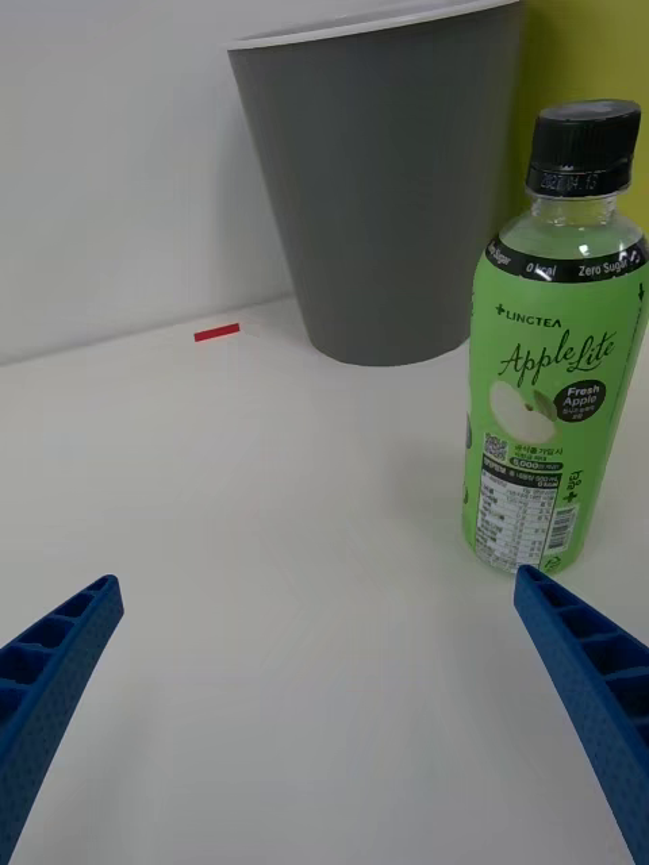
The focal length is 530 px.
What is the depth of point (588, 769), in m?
0.197
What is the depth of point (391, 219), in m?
0.353
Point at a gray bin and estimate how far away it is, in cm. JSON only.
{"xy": [381, 172], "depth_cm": 33.0}
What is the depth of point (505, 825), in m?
0.186
